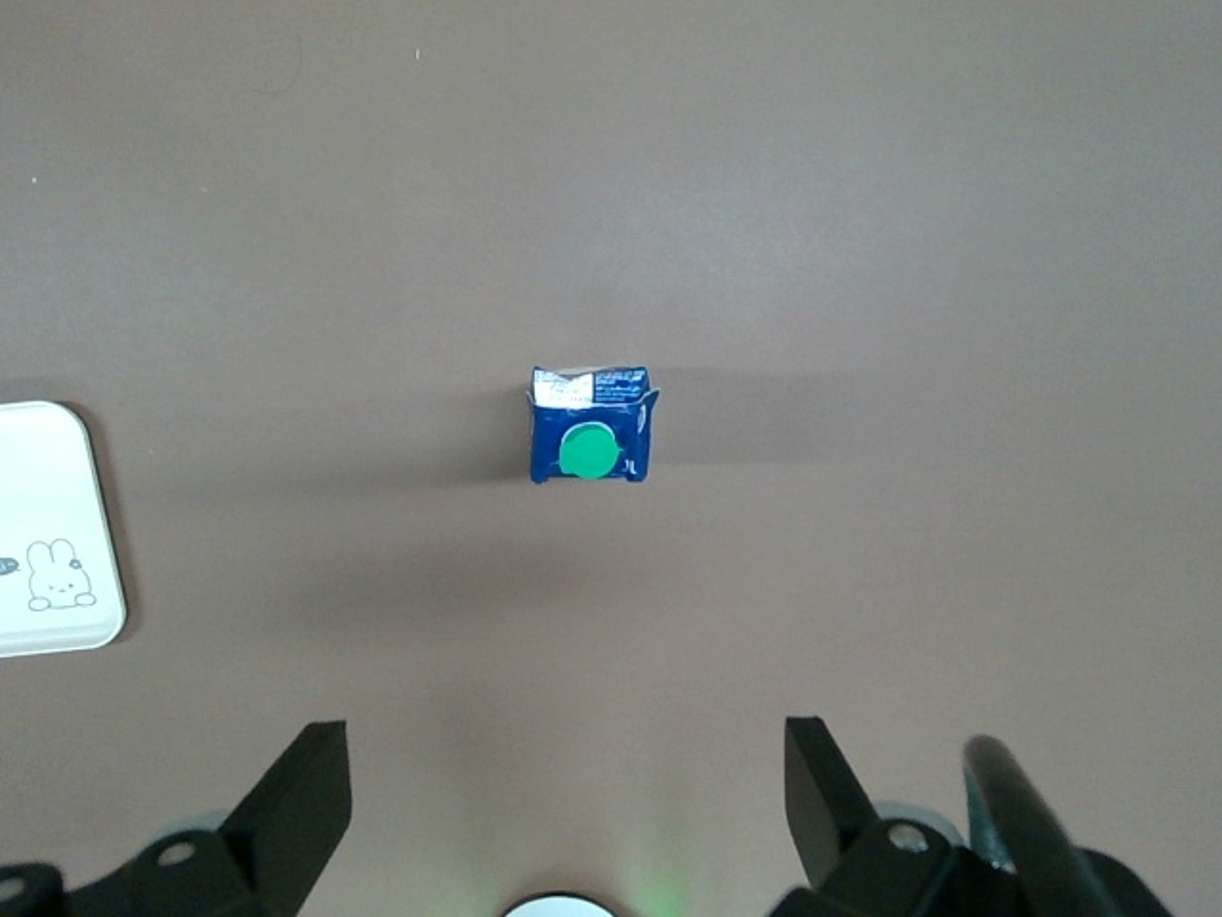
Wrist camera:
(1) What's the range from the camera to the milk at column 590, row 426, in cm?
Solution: 42.0 cm
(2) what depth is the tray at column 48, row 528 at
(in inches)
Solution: 25.0 in
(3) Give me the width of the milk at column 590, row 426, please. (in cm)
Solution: 6.9 cm
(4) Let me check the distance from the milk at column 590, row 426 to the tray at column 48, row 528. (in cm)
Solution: 53.0 cm
